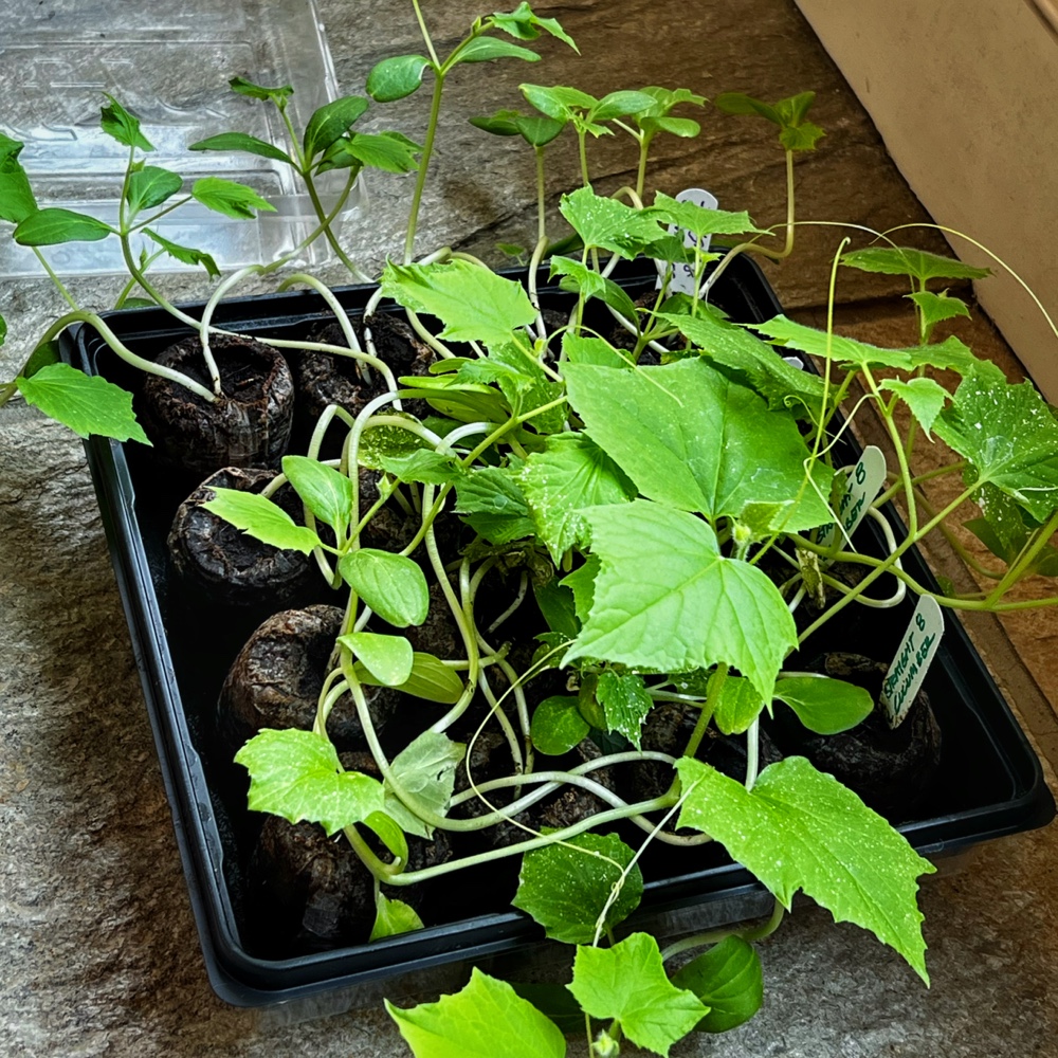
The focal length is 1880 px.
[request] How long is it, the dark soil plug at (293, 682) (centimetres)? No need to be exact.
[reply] 5 cm
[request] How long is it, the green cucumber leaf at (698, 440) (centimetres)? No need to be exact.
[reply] 7 cm
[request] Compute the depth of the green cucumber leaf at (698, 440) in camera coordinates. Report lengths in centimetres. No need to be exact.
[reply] 46 cm
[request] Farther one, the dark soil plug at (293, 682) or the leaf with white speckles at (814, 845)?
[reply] The dark soil plug
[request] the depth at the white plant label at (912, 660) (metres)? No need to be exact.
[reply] 0.49 m
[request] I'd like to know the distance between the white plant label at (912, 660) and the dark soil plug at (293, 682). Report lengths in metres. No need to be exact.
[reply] 0.16 m
